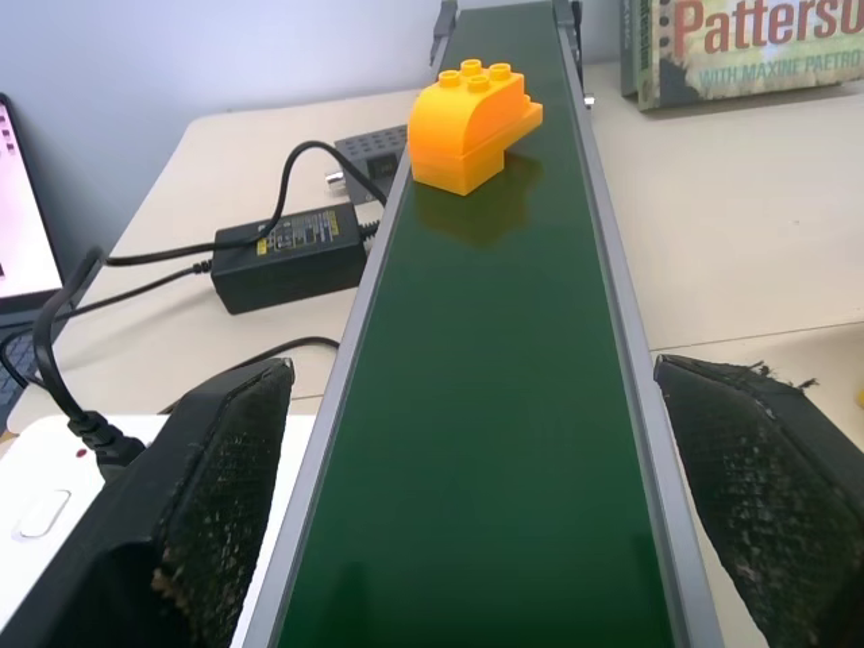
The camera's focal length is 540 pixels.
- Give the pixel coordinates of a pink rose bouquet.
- No pink rose bouquet visible
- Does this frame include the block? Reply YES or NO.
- YES
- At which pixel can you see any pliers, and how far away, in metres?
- Not in view
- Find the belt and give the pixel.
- (500, 405)
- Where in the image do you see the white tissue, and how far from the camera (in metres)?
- White tissue not visible
